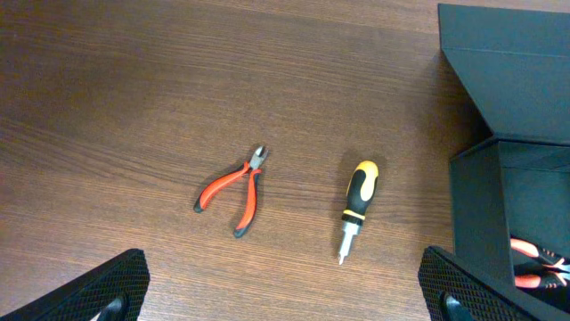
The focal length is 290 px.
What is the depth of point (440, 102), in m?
0.385
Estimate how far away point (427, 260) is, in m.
0.091
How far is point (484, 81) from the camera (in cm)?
35.2
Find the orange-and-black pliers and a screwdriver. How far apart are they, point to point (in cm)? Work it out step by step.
Orange-and-black pliers: pixel (250, 168), depth ≈ 34.7 cm
Screwdriver: pixel (361, 190), depth ≈ 32.1 cm
Difference in the image plane ≈ 12.8 cm
Depth difference = 34.7 − 32.1 = 2.6 cm
Distance = √(difference in the image plane² + depth difference²) = √(12.8² + 2.6²) = 13.1 cm
